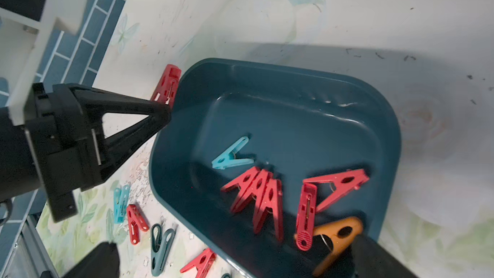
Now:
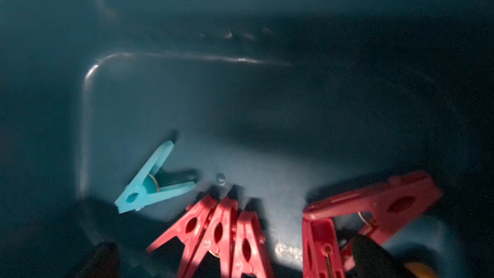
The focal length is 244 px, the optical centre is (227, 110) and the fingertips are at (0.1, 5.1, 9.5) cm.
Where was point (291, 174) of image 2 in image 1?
[302, 163]
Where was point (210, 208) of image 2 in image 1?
[257, 171]
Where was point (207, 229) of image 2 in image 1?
[253, 182]
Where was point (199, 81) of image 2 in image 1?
[268, 112]
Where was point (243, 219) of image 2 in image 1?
[272, 179]
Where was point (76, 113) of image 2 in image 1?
[205, 116]
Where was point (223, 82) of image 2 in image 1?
[280, 114]
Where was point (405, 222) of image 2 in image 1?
[348, 188]
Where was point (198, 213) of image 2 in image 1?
[251, 172]
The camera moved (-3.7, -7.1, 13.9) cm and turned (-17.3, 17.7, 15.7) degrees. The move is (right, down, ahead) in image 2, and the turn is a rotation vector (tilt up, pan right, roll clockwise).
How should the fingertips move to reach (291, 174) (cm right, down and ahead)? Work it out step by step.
Match in image 1: (302, 163)
Lens distortion: small
Corrected for the turn = (302, 163) rotated by (17.3, -17.7, -15.7) degrees = (225, 77)
Disparity in y = 77 - 174 = -97 px
Pixels from centre = 77 - 110 = -33 px
Depth = (focal length * move down - pixels from centre * move ahead) / disparity = (244 * (-7.1) - (-33) * 13.9) / (-97) = (-1732.4 - (-458.7)) / (-97) = -1273.7 / (-97) = 13.1 cm
Right of the camera ~ 3.4 cm
Down from the camera ~ 3.2 cm
Offset = (right, down, depth) - fingertips = (3.4, 3.2, 13.1) - (0.1, 5.1, 9.5) = (3.3, -1.9, 3.6) cm
Would the fingertips close on that exact spot? no
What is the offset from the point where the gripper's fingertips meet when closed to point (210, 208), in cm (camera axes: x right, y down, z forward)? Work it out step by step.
Match in image 1: (257, 171)
Lens distortion: small
Corrected for the turn = (257, 171) rotated by (17.3, -17.7, -15.7) degrees = (187, 97)
Disparity in y = 97 - 208 = -111 px
Pixels from centre = 97 - 110 = -13 px
Depth = (focal length * move down - pixels from centre * move ahead) / disparity = (244 * (-7.1) - (-13) * 13.9) / (-111) = (-1732.4 - (-180.7)) / (-111) = -1551.7 / (-111) = 14.0 cm
Right of the camera ~ -1.0 cm
Down from the camera ~ 5.3 cm
Offset = (right, down, depth) - fingertips = (-1.0, 5.3, 14.0) - (0.1, 5.1, 9.5) = (-1.1, 0.2, 4.5) cm
Would the fingertips close on that exact spot? no
